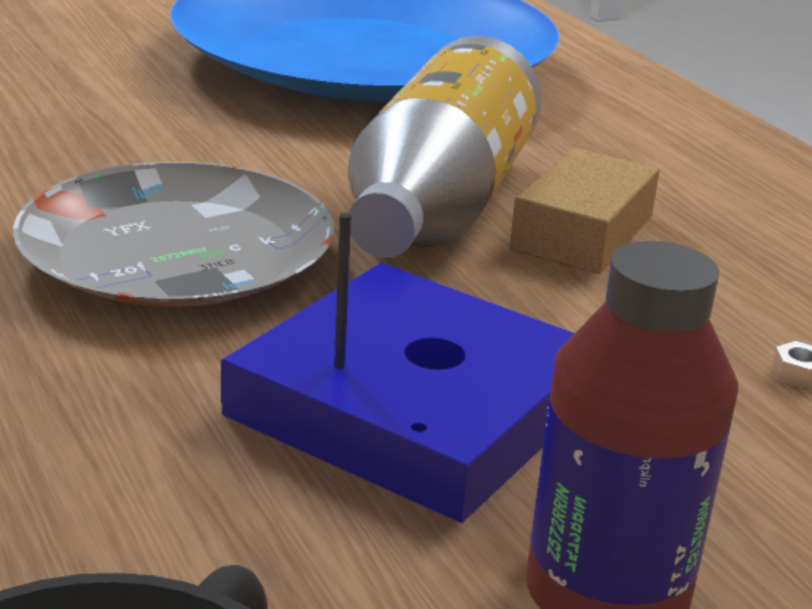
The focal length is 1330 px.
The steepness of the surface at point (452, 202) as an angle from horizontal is 88 degrees.
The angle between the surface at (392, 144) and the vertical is 54 degrees.
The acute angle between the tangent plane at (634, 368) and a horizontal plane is 59 degrees.
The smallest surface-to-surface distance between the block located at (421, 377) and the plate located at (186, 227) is 2.9 cm.
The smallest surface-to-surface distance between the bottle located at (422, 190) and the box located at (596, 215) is 1.1 cm.
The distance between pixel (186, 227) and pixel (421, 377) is 18.9 cm.
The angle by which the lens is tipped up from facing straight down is 61 degrees.
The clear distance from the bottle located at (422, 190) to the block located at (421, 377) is 1.5 cm.
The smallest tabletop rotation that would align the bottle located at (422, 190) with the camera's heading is 15 degrees.
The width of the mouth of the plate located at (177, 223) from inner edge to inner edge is 13.6 cm.
